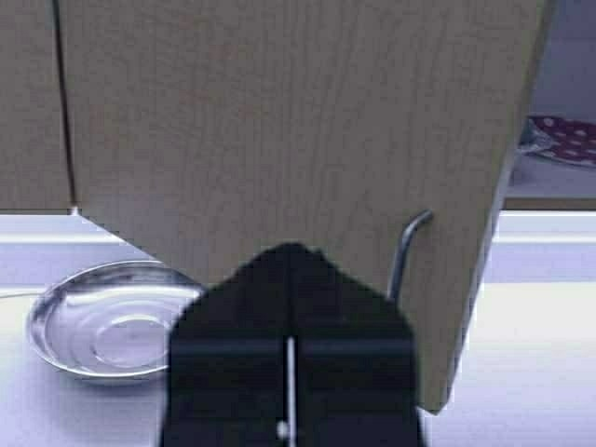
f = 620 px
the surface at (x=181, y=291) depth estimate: 966 mm.
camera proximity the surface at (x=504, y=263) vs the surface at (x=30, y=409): The surface at (x=30, y=409).
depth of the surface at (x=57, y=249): 941 mm.
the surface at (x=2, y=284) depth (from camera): 949 mm.
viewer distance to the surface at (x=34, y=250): 936 mm.
